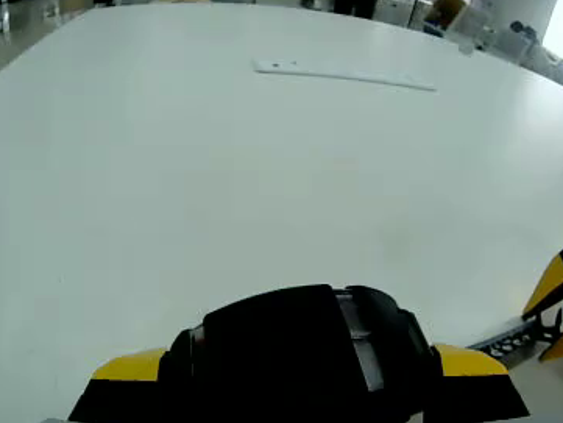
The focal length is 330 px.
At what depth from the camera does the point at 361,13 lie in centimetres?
252.5

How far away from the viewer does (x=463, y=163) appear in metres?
0.316

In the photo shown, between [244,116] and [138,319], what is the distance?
0.224m

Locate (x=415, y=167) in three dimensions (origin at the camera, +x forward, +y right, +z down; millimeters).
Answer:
(294, 126, -41)

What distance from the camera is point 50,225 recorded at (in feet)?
0.616

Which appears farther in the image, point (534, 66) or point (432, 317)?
point (534, 66)

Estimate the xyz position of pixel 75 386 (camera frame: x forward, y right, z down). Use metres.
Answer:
(0.122, -0.102, 0.085)

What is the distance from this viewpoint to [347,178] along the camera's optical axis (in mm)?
265

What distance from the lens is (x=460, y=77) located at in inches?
23.57

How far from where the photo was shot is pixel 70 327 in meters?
0.143

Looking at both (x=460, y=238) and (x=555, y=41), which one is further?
(x=555, y=41)

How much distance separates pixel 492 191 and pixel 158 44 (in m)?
0.528

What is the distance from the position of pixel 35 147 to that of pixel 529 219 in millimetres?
479

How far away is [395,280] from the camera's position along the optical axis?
0.641 ft

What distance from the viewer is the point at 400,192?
0.854ft

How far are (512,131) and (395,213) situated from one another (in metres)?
0.352

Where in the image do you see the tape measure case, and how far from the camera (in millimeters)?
[287, 419], 65 millimeters
